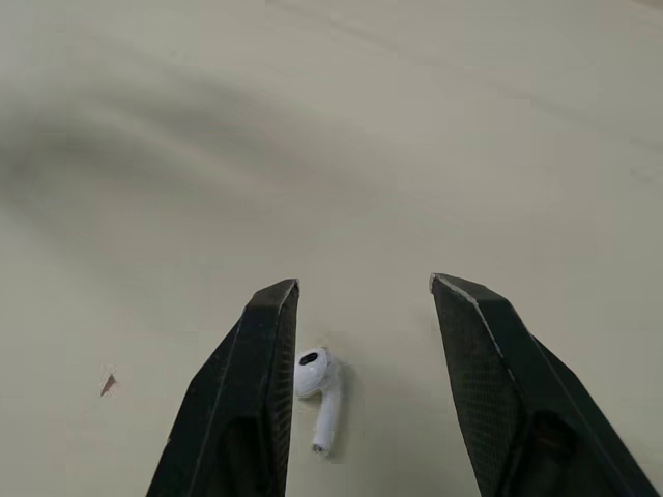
less depth (point (222, 385) vs the loose earbud @ (327, 408))	point (222, 385)
point (232, 341) camera range	7 cm
point (470, 425) z distance from camera	8 cm
